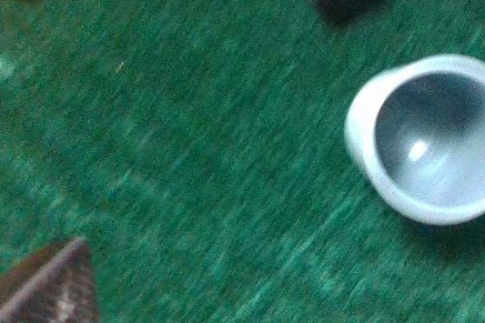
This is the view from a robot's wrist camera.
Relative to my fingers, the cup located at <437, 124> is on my right.
